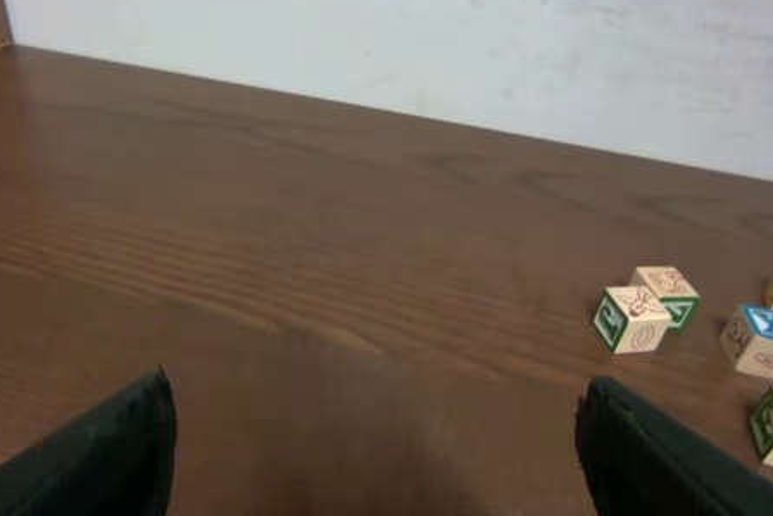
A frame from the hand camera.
To center on the green-marked cube at (659, 276), the arm must translate right.
From where the picture was taken, the green-marked cube at (659, 276) is about 14.4 inches away.
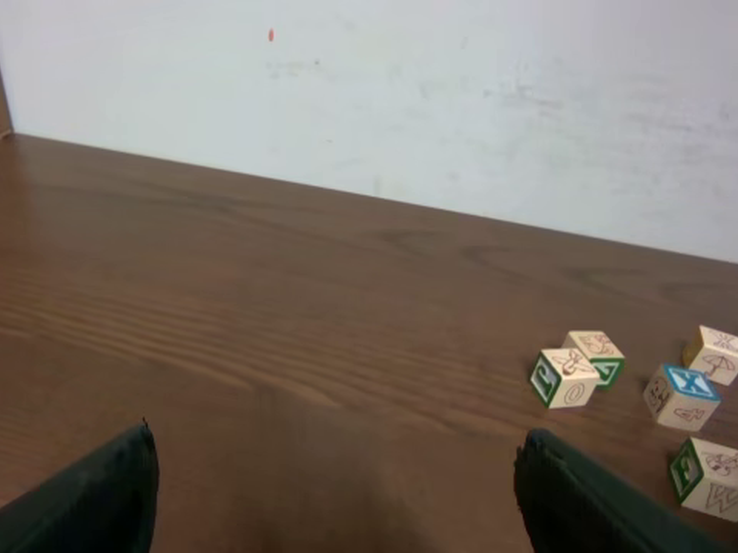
To center on the green-marked cube at (603, 354), the arm must translate right.
From where the picture was taken, the green-marked cube at (603, 354) is about 13.9 inches away.
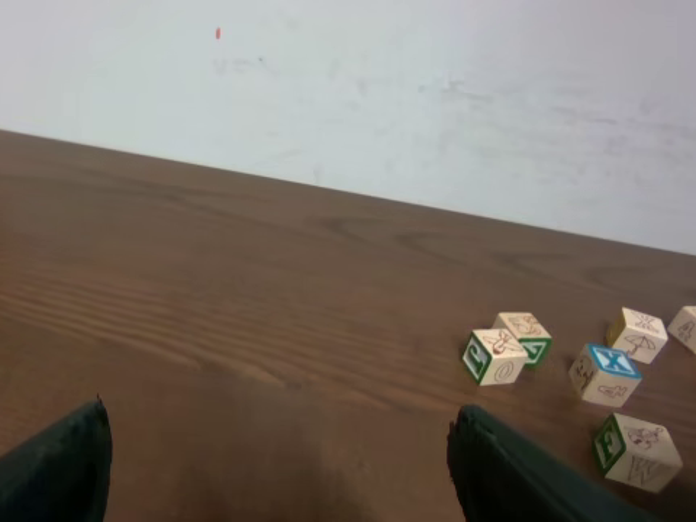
To center on the green-marked cube at (531, 334), the arm must translate right.
From where the picture was taken, the green-marked cube at (531, 334) is about 13.9 inches away.
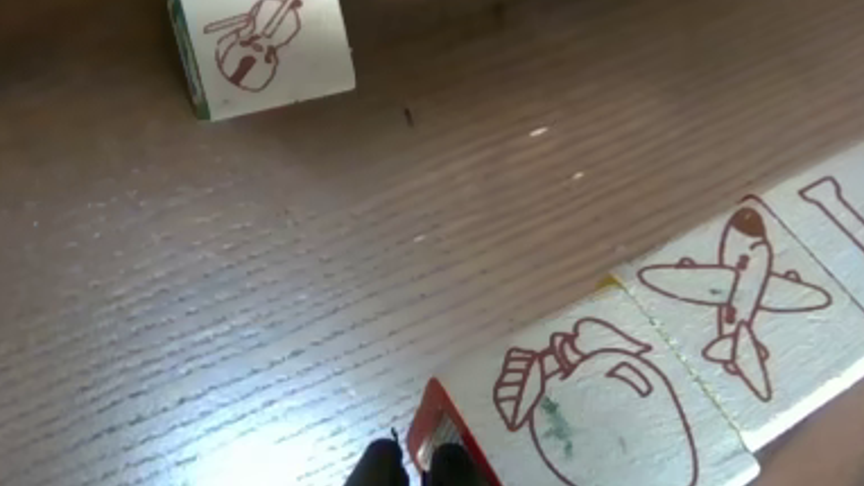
To center on the plane at (738, 285), the arm must translate right.
From where the picture was taken, the red drawing at (582, 392) is about 3.5 inches away.
